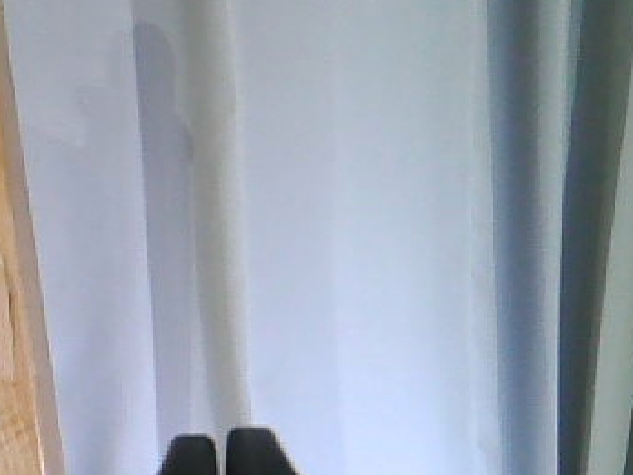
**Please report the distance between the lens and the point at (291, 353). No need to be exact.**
roughly 805 mm

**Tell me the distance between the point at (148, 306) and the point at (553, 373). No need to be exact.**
roughly 411 mm

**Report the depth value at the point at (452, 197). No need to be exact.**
roughly 806 mm

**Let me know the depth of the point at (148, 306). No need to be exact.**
roughly 834 mm

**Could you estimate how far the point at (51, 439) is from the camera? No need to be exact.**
roughly 734 mm

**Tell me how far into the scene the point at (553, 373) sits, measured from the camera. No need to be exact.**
roughly 932 mm

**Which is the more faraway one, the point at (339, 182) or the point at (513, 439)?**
the point at (513, 439)

